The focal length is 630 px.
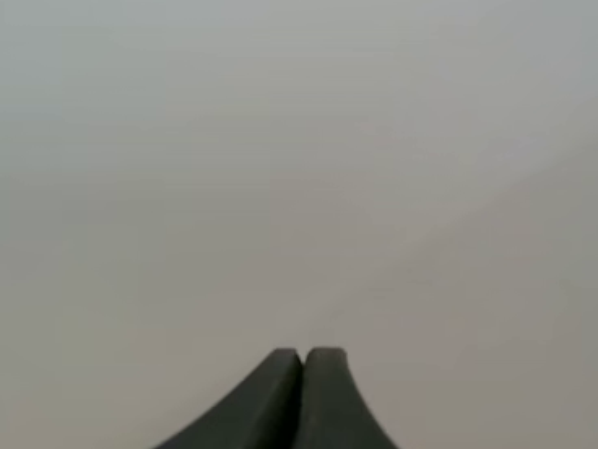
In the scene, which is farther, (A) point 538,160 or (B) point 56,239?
(B) point 56,239

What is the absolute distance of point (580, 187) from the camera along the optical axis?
392mm

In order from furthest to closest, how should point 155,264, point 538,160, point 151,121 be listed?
point 155,264 → point 151,121 → point 538,160

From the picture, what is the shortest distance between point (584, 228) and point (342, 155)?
16.9 cm

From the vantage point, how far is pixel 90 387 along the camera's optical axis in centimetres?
53.9

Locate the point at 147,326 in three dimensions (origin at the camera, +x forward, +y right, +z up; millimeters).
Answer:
(502, -114, -77)

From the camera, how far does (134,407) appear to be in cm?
53.8

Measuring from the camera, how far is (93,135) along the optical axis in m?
0.445

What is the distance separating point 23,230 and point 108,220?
0.068m

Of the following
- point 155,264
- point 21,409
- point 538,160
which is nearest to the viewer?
point 538,160

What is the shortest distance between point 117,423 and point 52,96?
0.274 metres

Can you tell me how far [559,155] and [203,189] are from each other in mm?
239

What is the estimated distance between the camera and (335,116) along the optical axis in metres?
0.405

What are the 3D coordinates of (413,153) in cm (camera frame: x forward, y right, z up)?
(40.4, 7.5, 4.6)

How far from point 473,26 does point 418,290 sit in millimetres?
184

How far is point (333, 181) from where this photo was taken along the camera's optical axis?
16.64 inches

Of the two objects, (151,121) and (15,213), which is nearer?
(151,121)

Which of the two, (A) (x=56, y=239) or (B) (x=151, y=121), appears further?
(A) (x=56, y=239)

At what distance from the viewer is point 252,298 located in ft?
1.551

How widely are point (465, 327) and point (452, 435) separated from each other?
0.332ft

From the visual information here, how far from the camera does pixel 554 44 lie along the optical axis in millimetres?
361

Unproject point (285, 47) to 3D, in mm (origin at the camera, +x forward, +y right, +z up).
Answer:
(394, -8, 110)

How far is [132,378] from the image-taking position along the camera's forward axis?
52.6 centimetres
